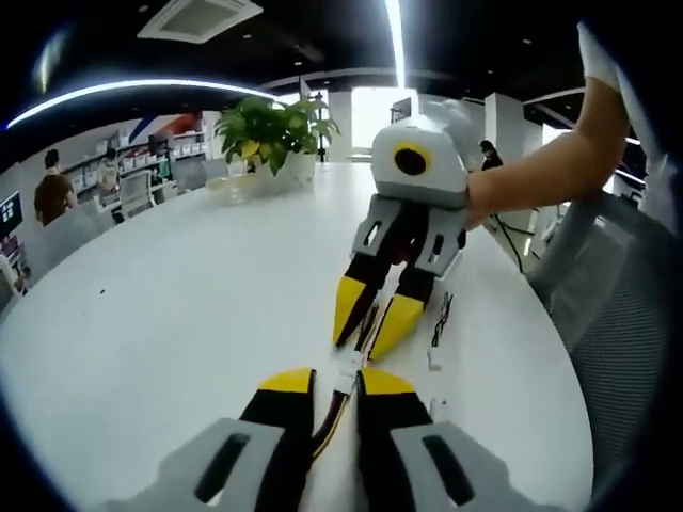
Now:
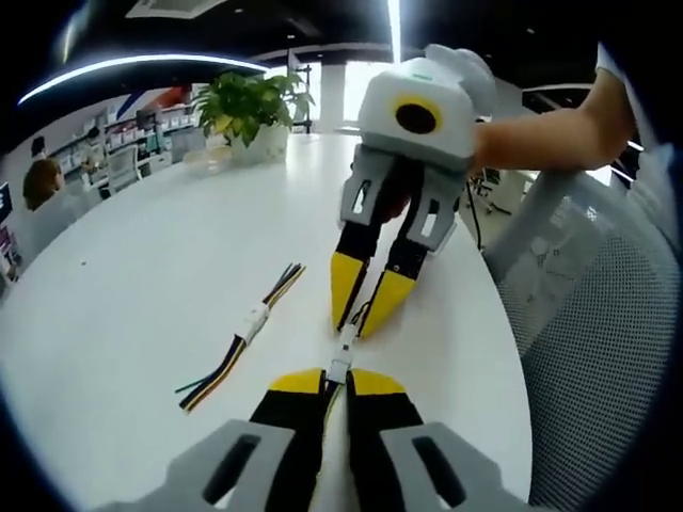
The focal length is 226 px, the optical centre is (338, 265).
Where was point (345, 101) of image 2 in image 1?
[353, 128]
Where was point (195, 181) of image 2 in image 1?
[221, 209]
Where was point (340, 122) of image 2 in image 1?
[350, 149]
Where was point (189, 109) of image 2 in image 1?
[200, 137]
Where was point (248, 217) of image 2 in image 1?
[296, 249]
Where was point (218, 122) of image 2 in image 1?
[244, 147]
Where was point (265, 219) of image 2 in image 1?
[317, 251]
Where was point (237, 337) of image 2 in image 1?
[335, 389]
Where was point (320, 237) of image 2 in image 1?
hidden
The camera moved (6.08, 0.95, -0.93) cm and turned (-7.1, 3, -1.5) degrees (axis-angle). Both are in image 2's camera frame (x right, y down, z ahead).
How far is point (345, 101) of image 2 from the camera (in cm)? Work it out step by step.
Match in image 1: (353, 128)
Lens distortion: too large to triangulate
Estimated depth ~ 453.8 cm
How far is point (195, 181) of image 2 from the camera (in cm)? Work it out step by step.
Match in image 1: (221, 209)
Lens distortion: too large to triangulate
Estimated depth ~ 50.5 cm
